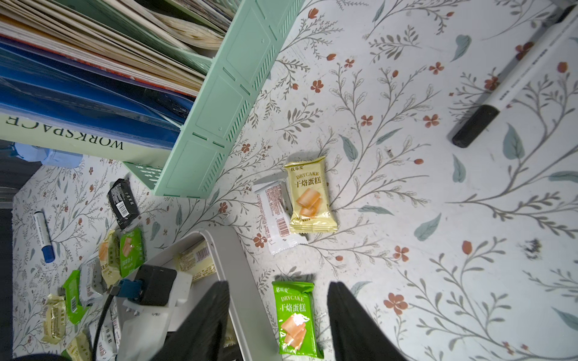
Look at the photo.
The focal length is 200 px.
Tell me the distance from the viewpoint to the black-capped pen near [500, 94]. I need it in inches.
Estimated at 7.2in.
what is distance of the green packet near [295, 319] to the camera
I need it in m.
The green packet near [295, 319] sits about 0.231m away.
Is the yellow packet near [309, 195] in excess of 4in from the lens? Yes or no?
Yes.
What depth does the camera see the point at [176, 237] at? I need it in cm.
Roughly 33.8cm from the viewpoint.
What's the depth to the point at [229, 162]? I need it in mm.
It's roughly 316mm from the lens.
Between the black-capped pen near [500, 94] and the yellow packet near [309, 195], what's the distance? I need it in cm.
19.7cm
